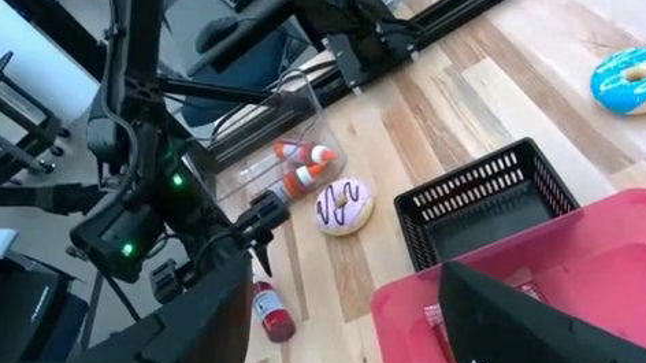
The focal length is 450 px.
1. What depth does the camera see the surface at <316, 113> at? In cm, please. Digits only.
78.4
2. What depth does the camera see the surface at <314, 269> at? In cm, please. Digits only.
57.7
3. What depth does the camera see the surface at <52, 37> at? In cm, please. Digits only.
62.0
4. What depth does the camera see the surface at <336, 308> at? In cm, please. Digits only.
52.2
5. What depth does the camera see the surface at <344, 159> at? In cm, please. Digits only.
67.5
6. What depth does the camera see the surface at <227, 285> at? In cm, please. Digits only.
8.8
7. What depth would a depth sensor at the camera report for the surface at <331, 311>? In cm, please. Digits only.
52.1
